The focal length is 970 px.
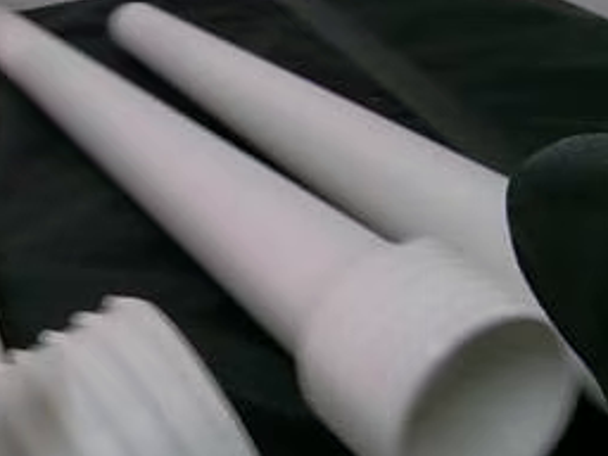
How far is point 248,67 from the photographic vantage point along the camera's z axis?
1.084ft

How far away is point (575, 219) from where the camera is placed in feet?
0.307

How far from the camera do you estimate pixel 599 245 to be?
3.53 inches

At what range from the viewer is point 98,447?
0.110m

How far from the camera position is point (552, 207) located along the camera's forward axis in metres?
0.098

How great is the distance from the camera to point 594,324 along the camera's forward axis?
0.092 meters

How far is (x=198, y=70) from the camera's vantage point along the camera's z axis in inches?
13.79

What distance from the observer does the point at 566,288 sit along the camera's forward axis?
0.097 meters
